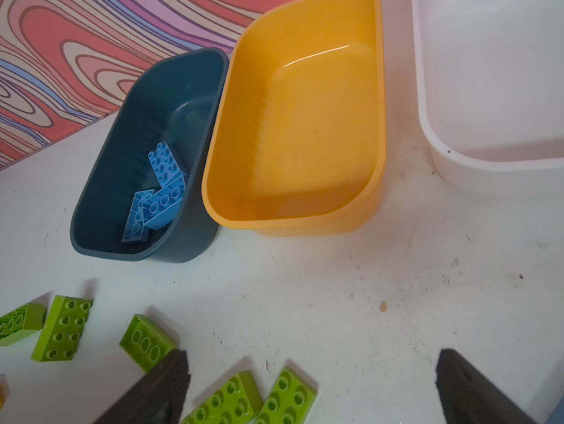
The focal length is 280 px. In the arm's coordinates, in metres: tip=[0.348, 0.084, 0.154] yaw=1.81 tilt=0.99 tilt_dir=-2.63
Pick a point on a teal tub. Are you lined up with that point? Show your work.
Teal tub: at (127, 106)
Spot straight below the gripper: (376, 359)
Offset right in the image ≈ -0.278 m
Offset up in the image ≈ 0.278 m
Image right, in the arm's axes = (cos(yaw), sin(yaw)) = (cos(1.81), sin(1.81)) = (-0.237, 0.972)
Image up, in the arm's axes = (-sin(yaw), cos(yaw)) = (-0.972, -0.237)
Move = offset right · image right + offset up · image up = -0.278 · (-0.237, 0.972) + 0.278 · (-0.972, -0.237) = (-0.204, -0.336) m
Goal = tip + move = (0.348, 0.084) + (-0.204, -0.336) = (0.144, -0.252) m
Distance to move = √((-0.204)² + (-0.336)²) = 0.393 m
Lined up (within 0.02 m)? 0.393 ≥ 0.02, so no
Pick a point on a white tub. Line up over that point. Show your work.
White tub: at (488, 84)
Spot straight below the gripper: (376, 359)
Offset right in the image ≈ 0.127 m
Offset up in the image ≈ 0.208 m
Image right, in the arm's axes = (cos(yaw), sin(yaw)) = (cos(1.81), sin(1.81)) = (-0.237, 0.972)
Image up, in the arm's axes = (-sin(yaw), cos(yaw)) = (-0.972, -0.237)
Move = offset right · image right + offset up · image up = 0.127 · (-0.237, 0.972) + 0.208 · (-0.972, -0.237) = (-0.232, 0.074) m
Goal = tip + move = (0.348, 0.084) + (-0.232, 0.074) = (0.116, 0.158) m
Distance to move = √((-0.232)² + 0.074²) = 0.244 m
Lined up before the move (within 0.02 m)? 0.244 ≥ 0.02, so no
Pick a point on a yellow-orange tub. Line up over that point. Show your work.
Yellow-orange tub: at (254, 128)
Spot straight below the gripper: (376, 359)
Offset right in the image ≈ -0.109 m
Offset up in the image ≈ 0.222 m
Image right, in the arm's axes = (cos(yaw), sin(yaw)) = (cos(1.81), sin(1.81)) = (-0.237, 0.972)
Image up, in the arm's axes = (-sin(yaw), cos(yaw)) = (-0.972, -0.237)
Move = offset right · image right + offset up · image up = -0.109 · (-0.237, 0.972) + 0.222 · (-0.972, -0.237) = (-0.190, -0.159) m
Goal = tip + move = (0.348, 0.084) + (-0.190, -0.159) = (0.158, -0.075) m
Distance to move = √((-0.190)² + (-0.159)²) = 0.248 m
Lined up before the move (within 0.02 m)? 0.248 ≥ 0.02, so no
